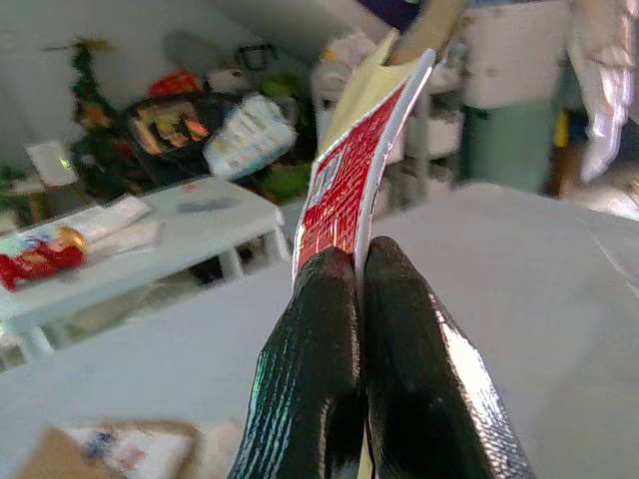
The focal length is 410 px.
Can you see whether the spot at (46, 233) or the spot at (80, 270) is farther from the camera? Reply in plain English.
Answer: My answer is the spot at (46, 233).
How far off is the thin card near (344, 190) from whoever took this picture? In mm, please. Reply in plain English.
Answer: Roughly 119 millimeters.
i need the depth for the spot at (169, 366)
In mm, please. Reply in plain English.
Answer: Depth: 285 millimeters.
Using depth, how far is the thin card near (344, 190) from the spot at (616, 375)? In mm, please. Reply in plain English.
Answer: Close to 240 millimeters.
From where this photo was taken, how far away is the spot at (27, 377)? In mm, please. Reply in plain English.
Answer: The camera is 286 millimeters from the spot at (27, 377).
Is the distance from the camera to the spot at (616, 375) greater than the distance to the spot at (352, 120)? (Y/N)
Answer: Y
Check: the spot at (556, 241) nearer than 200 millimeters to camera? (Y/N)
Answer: N
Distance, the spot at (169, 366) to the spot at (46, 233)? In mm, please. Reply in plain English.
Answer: Estimated: 1102 millimeters.
